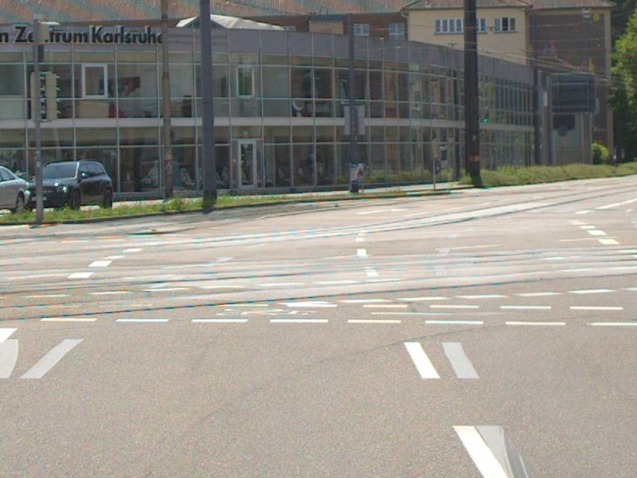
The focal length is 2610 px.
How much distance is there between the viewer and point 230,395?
17.2 meters

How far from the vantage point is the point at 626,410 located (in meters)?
16.3

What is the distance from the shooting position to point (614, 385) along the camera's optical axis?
17895 millimetres

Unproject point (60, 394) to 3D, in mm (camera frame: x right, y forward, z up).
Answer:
(-1705, 17259, -1022)

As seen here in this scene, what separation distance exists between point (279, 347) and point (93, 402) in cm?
407

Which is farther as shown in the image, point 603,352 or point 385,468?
point 603,352

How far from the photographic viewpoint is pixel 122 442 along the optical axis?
14.6 metres

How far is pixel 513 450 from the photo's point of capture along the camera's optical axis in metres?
14.3

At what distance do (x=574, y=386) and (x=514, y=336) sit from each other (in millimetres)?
4060

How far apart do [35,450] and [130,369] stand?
4.98 metres

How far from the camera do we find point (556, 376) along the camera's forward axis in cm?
1854

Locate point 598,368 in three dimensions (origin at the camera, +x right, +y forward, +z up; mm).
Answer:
(2037, 19170, -934)

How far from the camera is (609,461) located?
13912mm

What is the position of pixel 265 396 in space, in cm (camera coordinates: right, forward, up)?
(-35, 1716, -102)

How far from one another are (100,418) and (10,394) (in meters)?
1.50

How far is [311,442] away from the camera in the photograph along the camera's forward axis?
578 inches

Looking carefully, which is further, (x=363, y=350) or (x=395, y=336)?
(x=395, y=336)

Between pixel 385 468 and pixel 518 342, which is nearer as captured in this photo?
pixel 385 468

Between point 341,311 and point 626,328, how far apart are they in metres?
3.07

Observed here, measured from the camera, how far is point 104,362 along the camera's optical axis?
19519mm

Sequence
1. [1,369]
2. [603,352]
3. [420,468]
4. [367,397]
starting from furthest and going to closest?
[603,352] > [1,369] > [367,397] > [420,468]

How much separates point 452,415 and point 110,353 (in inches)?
187

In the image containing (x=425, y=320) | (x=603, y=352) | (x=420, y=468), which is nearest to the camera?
(x=420, y=468)
